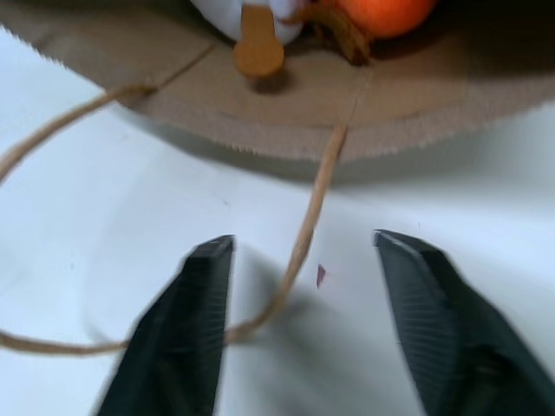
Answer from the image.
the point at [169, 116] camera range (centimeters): 12.7
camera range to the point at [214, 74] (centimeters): 14.2
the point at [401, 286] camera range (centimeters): 8.5
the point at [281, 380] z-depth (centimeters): 9.8
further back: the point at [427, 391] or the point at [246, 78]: point at [246, 78]
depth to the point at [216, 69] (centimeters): 14.4
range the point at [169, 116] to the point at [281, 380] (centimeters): 9.7
